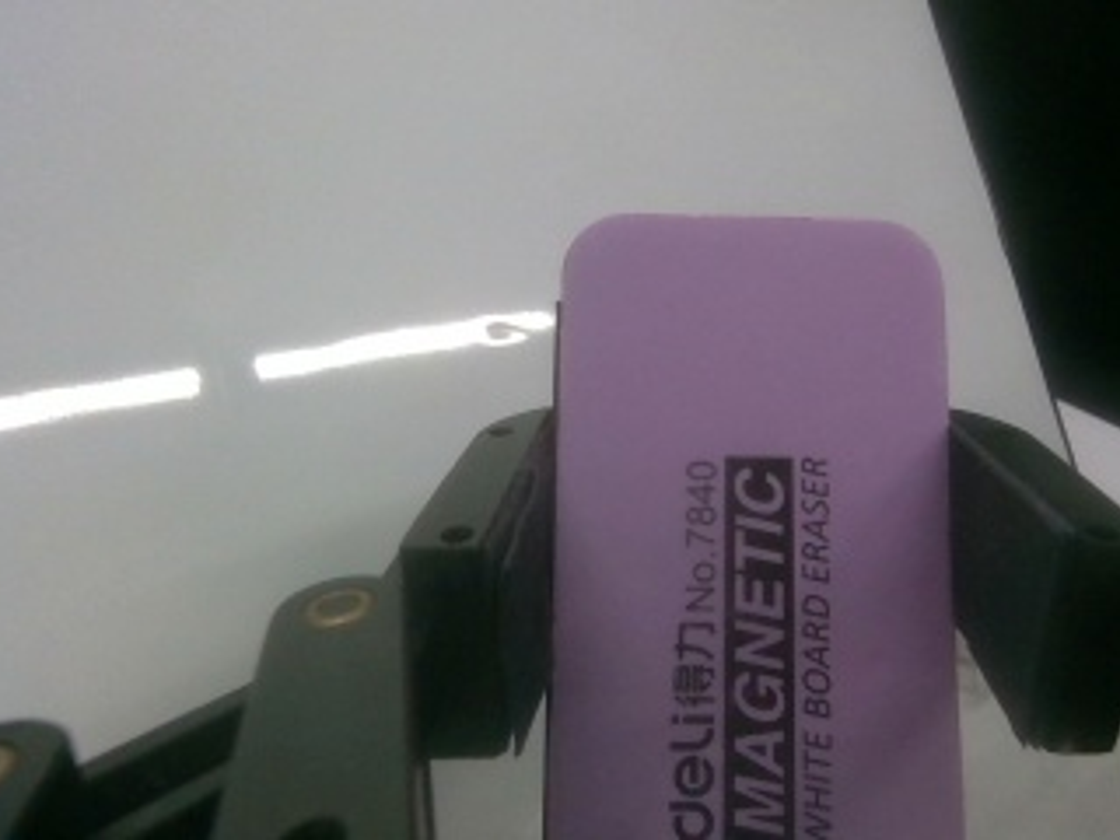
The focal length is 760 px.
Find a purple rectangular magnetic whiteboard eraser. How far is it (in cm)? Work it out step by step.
Position in the image: (750, 701)
Opposite edges: (558, 528), (946, 528)
Span in the image = 946 - 558 = 388 px
Real span ≈ 4.3 cm
Distance = focal length · real span / span in the image = 760 · 4.3 / 388 = 8.4 cm
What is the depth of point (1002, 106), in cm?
38.1
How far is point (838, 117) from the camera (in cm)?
29.9
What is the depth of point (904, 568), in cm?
8.3
